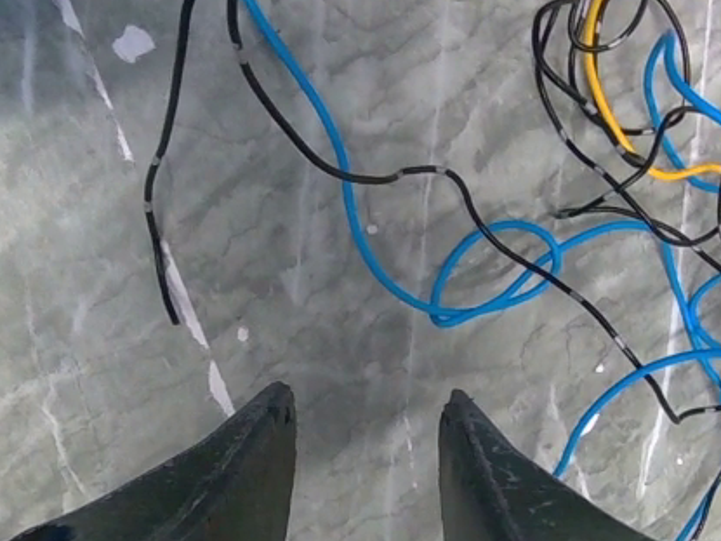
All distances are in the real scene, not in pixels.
The Euclidean distance from the spot at 697,251 to the spot at 483,440 measures 116 millimetres.
The camera sees the spot at 348,91 at a depth of 161 millimetres.
Straight-line distance, the spot at 662,376 to the spot at 348,91: 118 millimetres.
